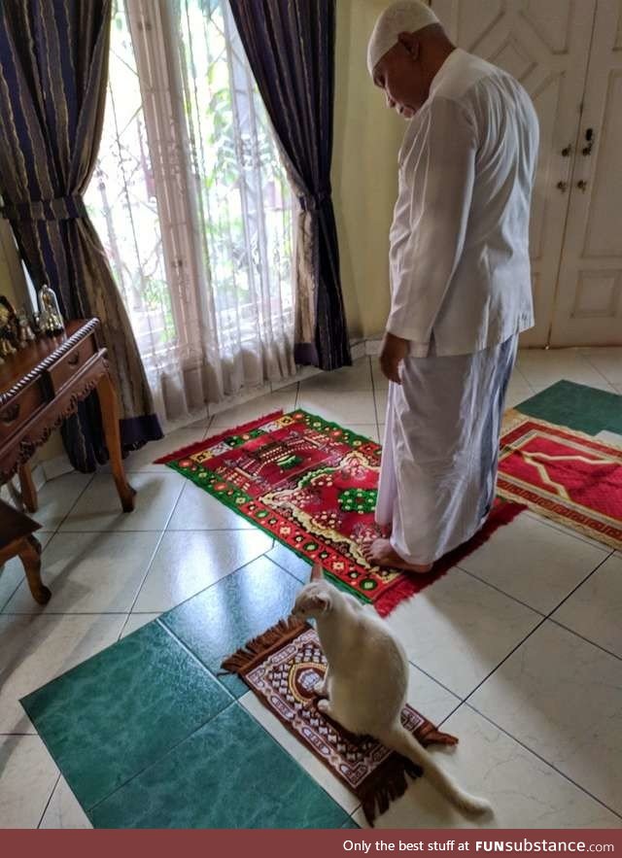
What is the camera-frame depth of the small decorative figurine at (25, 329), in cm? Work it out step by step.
Edges: (21, 310), (25, 346)
Real size parallel to the image plane ≈ 11.4 cm
Size in the image = √((25 − 21)² + (346 − 310)²) = 36 px
Focal length ≈ 560 px
Distance from the camera = focal length × real size / size in the image = 560 × 11.4 / 36 = 177.3 cm
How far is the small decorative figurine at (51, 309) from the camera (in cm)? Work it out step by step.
Edges: (42, 286), (54, 335)
Real size parallel to the image plane ≈ 16.6 cm
Size in the image = √((54 − 42)² + (335 − 286)²) = 50 px
Distance from the camera = focal length × real size / size in the image = 560 × 16.6 / 50 = 185.9 cm
